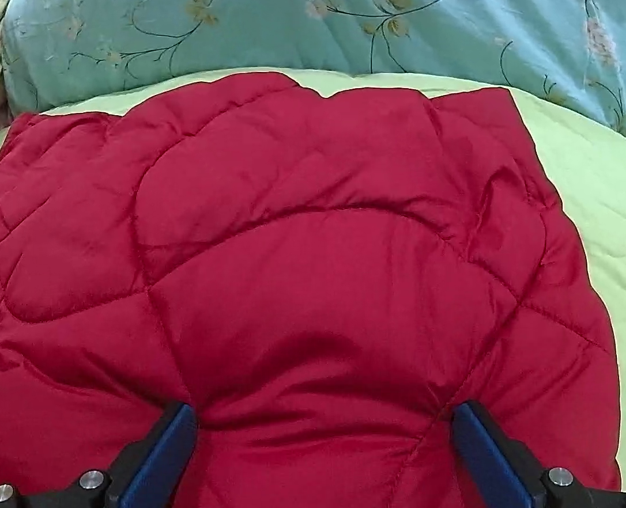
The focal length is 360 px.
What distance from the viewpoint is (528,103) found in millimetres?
366

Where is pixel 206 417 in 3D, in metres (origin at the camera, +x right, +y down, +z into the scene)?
(-0.034, 0.051, 0.101)

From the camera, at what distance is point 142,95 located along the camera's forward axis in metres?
0.458

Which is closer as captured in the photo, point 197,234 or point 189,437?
point 189,437

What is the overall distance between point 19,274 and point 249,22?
17.32 inches

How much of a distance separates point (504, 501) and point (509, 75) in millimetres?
490

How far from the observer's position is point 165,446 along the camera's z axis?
0.078 m

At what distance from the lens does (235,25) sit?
412 mm

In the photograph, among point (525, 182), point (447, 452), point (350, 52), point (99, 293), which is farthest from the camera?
point (350, 52)

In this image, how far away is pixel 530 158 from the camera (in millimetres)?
163

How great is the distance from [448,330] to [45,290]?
0.150m

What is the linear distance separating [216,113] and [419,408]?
0.605 feet

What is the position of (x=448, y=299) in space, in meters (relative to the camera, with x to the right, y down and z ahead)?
(0.045, 0.014, 0.112)

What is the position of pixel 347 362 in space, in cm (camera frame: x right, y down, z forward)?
(1.0, 3.2, 10.0)

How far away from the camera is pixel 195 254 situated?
121 mm

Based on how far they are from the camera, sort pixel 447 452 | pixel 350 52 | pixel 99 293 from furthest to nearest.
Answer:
pixel 350 52
pixel 99 293
pixel 447 452

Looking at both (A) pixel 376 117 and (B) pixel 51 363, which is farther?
(A) pixel 376 117

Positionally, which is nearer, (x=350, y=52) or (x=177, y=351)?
(x=177, y=351)

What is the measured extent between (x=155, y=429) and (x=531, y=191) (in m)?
0.185

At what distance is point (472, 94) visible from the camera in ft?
0.621

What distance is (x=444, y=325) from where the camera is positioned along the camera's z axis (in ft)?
0.354

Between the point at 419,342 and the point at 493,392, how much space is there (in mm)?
32

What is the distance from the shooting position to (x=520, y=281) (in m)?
0.117
